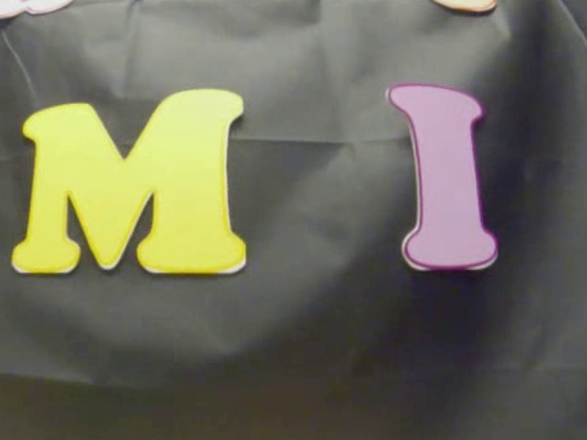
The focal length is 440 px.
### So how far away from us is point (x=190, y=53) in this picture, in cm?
Roughly 67.0 cm

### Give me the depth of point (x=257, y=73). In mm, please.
Roughly 659 mm

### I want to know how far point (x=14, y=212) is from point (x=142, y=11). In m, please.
Roughly 0.491 m

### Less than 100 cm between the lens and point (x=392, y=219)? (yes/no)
Yes

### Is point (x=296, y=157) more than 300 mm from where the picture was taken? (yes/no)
Yes

